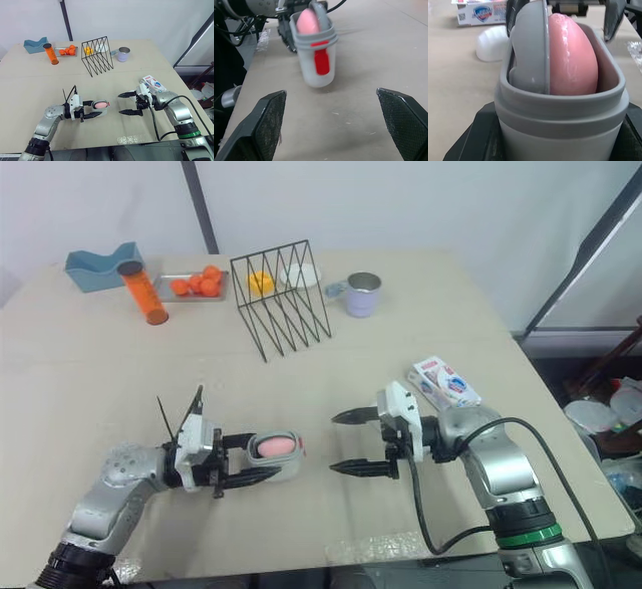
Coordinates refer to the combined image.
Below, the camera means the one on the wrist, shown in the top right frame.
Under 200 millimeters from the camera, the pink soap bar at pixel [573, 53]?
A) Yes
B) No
A
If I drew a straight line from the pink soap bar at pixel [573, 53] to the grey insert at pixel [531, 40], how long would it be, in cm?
1.4 centimeters
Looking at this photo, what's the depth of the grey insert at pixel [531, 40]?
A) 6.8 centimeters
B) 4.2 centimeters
A
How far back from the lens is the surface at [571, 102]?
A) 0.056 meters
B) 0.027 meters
A
